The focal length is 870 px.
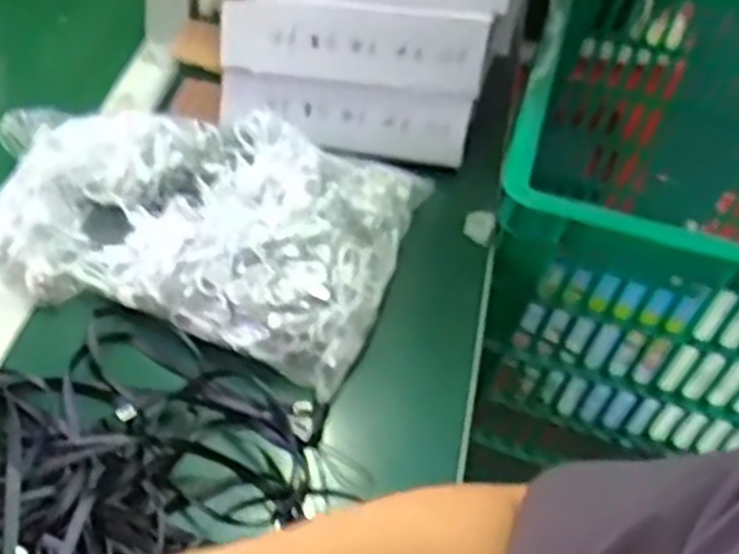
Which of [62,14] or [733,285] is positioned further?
[62,14]

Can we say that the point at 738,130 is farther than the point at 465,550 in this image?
Yes

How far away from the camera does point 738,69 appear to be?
39.69 inches

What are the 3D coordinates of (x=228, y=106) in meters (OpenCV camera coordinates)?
(-0.121, -0.143, 0.740)

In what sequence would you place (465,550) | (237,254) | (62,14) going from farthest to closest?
(62,14)
(237,254)
(465,550)

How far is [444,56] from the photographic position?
2.265ft

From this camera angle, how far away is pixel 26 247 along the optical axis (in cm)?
56.7

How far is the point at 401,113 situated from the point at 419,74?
0.035 m

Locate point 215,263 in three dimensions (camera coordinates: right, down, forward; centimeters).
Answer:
(-10.0, -0.9, 55.6)

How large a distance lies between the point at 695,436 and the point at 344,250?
14.57 inches

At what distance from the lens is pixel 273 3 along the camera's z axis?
68.2 cm

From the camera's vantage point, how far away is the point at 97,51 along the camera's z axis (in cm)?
106.6

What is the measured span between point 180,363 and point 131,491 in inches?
4.52

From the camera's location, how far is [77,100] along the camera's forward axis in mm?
1123

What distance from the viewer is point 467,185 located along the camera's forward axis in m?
0.758

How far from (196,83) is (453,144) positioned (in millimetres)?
232

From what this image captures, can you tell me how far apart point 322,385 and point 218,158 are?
21.4cm

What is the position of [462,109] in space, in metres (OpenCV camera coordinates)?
(0.065, -0.126, 0.708)

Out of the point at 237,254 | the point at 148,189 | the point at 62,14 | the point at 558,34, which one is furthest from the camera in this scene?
the point at 62,14

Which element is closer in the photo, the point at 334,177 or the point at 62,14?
the point at 334,177

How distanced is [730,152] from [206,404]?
2.642 ft

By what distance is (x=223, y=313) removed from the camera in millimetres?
554

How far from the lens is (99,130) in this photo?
0.645 meters
